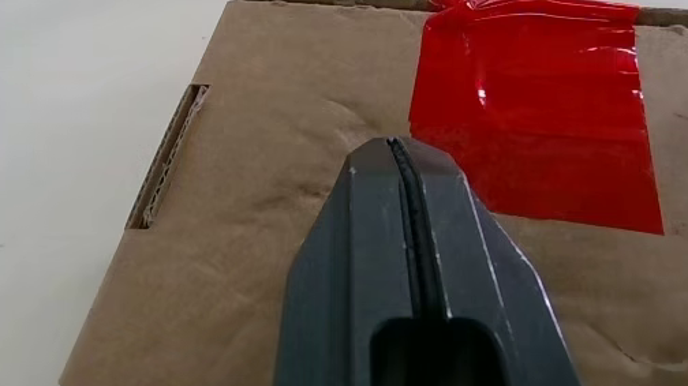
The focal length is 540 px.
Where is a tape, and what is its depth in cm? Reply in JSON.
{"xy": [541, 108], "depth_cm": 10.9}
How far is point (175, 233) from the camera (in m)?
0.099
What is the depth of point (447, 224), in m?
0.066
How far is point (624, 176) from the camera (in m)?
0.098
